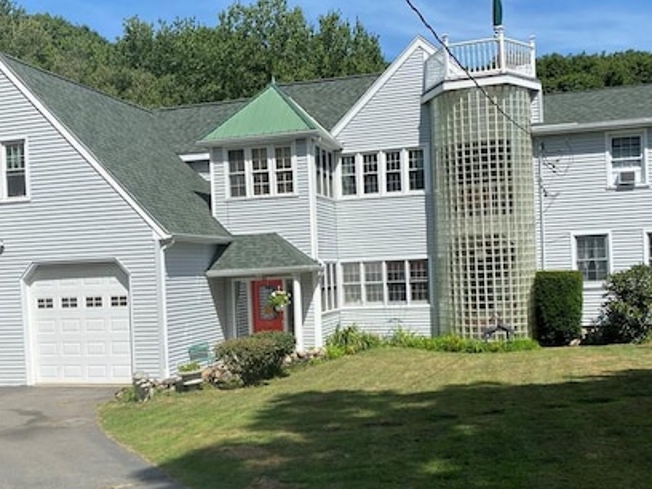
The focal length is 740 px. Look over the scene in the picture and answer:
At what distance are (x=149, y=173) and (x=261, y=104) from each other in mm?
3834

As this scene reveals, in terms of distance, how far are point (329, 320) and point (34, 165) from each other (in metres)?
9.17

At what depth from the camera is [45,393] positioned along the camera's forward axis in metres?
17.0

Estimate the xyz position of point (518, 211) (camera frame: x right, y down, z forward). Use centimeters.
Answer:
(534, -90, 2062)

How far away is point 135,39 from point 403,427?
49.7 m

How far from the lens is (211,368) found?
58.0 ft

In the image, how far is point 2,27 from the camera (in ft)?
132

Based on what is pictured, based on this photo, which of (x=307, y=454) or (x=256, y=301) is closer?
(x=307, y=454)

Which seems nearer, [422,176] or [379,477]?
[379,477]

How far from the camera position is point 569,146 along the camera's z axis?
70.3 feet

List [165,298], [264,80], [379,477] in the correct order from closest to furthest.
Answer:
1. [379,477]
2. [165,298]
3. [264,80]

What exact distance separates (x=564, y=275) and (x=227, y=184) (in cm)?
991

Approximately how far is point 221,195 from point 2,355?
7.45m

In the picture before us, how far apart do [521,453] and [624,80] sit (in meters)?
40.0

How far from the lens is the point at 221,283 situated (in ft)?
68.5

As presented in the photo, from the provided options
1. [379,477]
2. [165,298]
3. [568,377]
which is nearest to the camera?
[379,477]

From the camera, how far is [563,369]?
15.8 metres

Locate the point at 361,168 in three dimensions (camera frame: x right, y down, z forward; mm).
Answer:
(1098, -2323, 22765)

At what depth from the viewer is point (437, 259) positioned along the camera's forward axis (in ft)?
71.3

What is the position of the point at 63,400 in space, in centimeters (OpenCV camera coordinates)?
(-576, 341, 1591)

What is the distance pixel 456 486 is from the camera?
7.69 meters

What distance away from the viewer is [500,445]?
934 centimetres

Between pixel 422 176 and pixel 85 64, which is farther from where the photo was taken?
pixel 85 64
